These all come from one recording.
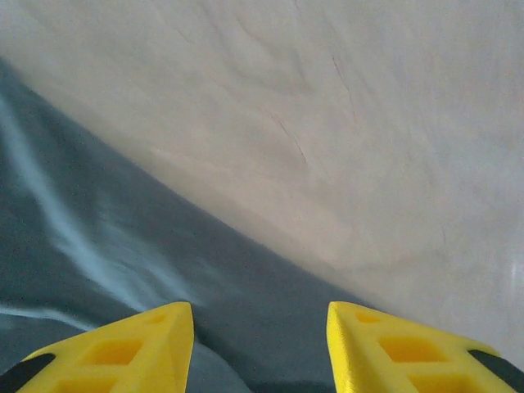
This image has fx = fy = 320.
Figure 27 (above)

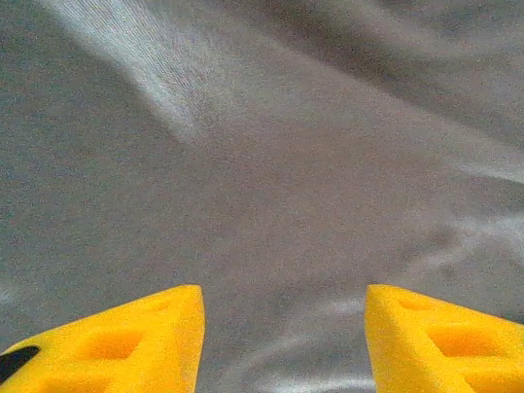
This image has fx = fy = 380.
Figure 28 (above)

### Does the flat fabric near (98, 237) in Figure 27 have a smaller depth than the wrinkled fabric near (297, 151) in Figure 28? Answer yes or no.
No.

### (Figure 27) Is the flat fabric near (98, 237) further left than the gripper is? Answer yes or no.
Yes.

